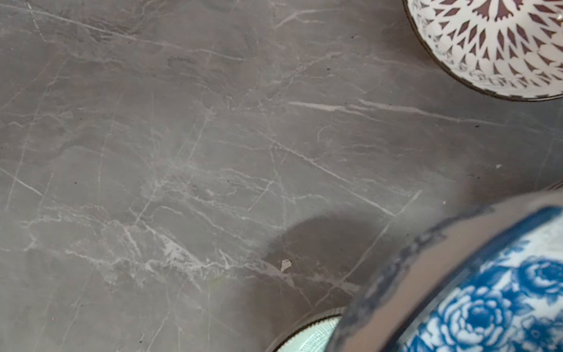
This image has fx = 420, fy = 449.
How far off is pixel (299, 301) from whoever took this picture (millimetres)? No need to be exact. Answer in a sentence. Pixel (299, 301) is at a depth of 255 millimetres.
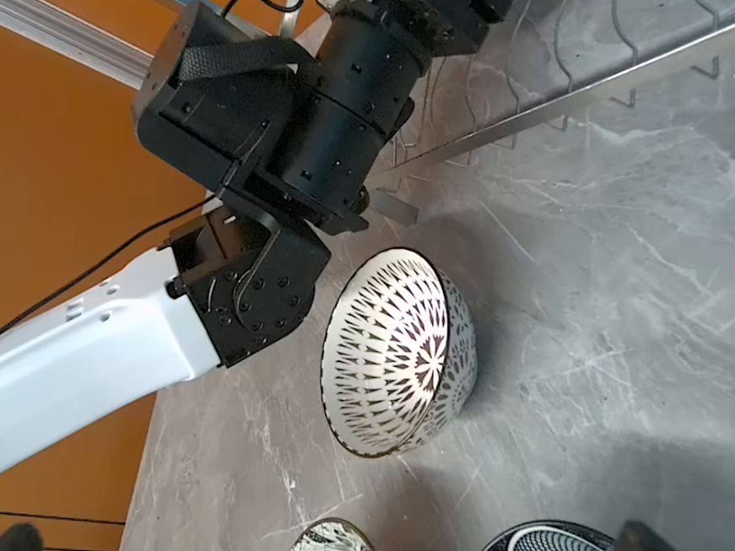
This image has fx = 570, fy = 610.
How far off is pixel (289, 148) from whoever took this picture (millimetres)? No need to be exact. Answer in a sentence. Pixel (289, 148) is at a depth of 301 millimetres.
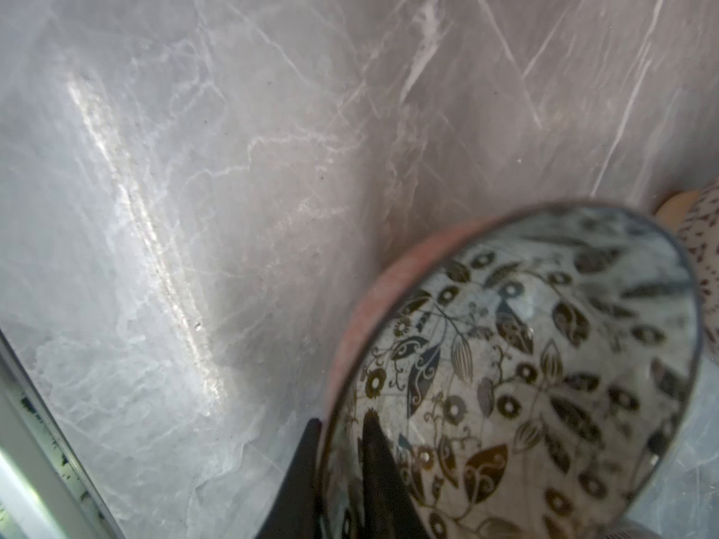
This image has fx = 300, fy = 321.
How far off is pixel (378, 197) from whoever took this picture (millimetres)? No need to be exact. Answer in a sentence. Pixel (378, 197) is at a depth of 117 millimetres.
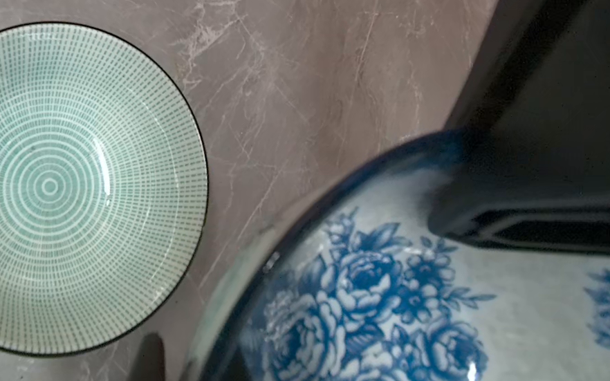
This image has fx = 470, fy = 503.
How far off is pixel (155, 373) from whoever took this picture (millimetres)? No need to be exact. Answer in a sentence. Pixel (155, 373) is at a depth of 78 millimetres.
